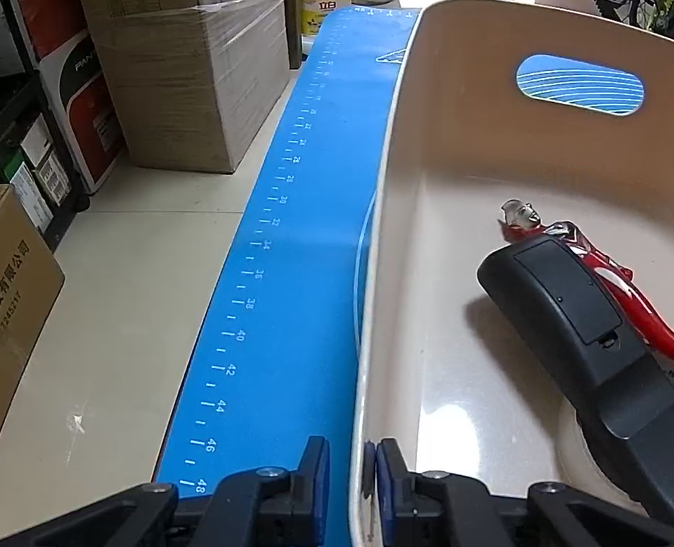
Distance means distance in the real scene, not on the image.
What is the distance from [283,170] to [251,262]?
0.080 m

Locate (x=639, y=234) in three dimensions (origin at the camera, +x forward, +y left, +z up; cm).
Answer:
(29.4, -19.2, 2.9)

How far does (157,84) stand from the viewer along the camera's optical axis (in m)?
0.897

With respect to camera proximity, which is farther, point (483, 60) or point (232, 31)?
point (232, 31)

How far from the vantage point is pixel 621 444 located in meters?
0.176

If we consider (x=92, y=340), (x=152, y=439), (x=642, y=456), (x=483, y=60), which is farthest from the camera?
(x=92, y=340)

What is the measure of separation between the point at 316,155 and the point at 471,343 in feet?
0.550

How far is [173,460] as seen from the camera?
0.215 m

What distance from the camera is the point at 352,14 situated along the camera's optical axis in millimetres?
499

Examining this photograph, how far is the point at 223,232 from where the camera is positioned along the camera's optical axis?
942 mm

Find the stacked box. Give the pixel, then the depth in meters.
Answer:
(185, 6), 0.760 meters

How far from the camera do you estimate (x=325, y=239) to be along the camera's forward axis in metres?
0.295

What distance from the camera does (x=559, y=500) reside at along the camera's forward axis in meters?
0.080

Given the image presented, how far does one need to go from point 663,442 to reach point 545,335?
6.9cm

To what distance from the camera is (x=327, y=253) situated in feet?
0.945

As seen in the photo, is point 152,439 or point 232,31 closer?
point 152,439

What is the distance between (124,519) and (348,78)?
393 millimetres

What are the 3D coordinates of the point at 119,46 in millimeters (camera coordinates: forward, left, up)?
(838, 396, 423)

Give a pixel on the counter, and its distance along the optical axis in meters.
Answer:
(248, 301), 0.269 meters
